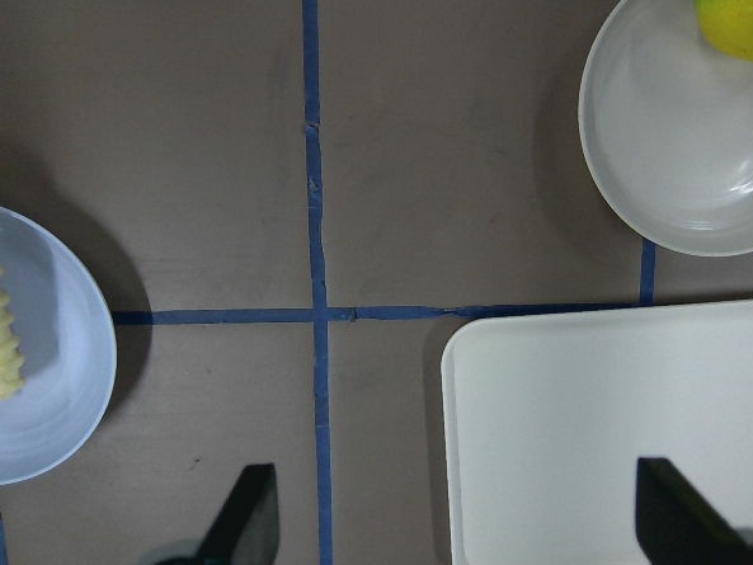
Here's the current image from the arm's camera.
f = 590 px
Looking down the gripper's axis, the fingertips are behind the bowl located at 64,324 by 0.255 m.
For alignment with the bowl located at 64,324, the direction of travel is left.
